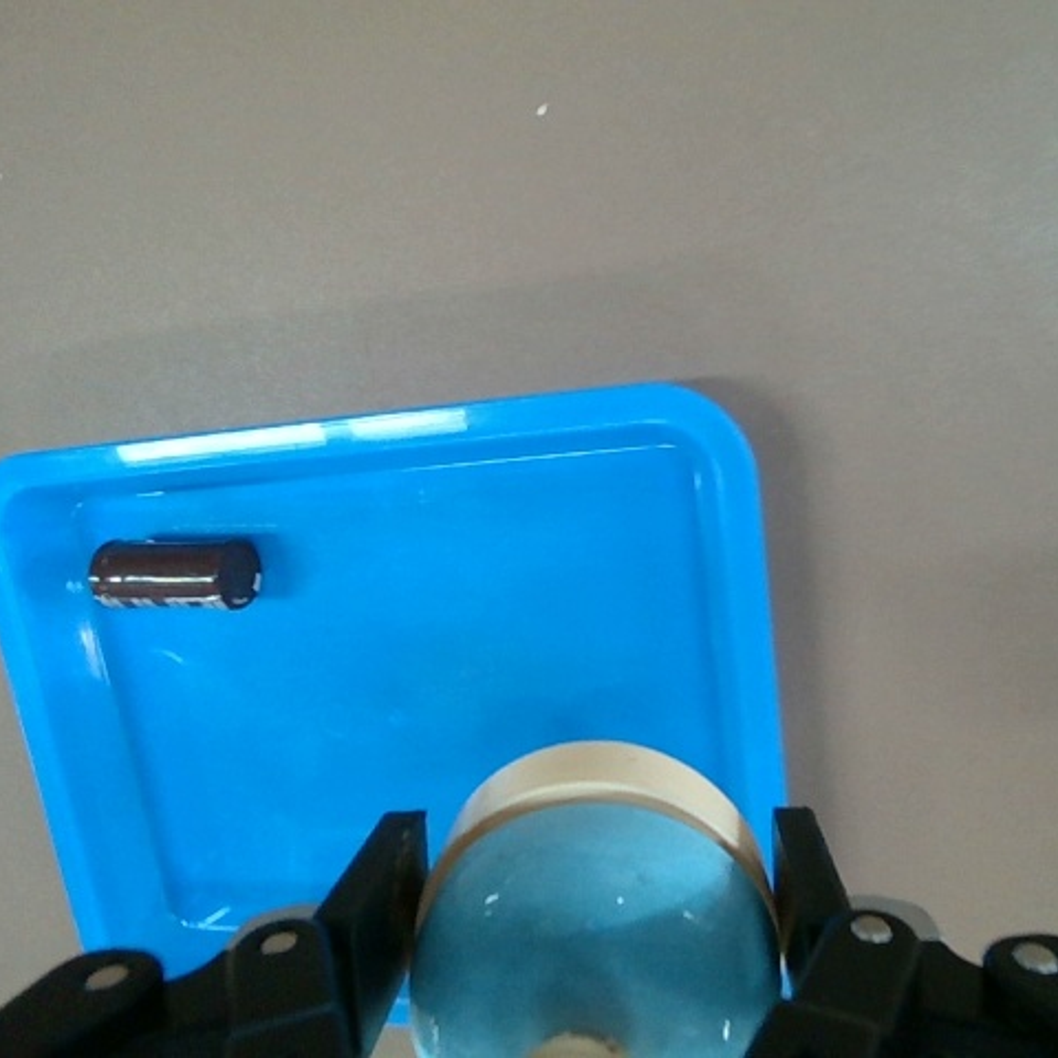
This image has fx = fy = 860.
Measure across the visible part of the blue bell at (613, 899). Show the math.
Actual size ≈ 5.5 cm
Edge pixels: (422, 899), (772, 899)
Apparent size = 772 - 422 = 350 px
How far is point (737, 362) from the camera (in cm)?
31.7
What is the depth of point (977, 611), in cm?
31.9
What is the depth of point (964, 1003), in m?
0.103
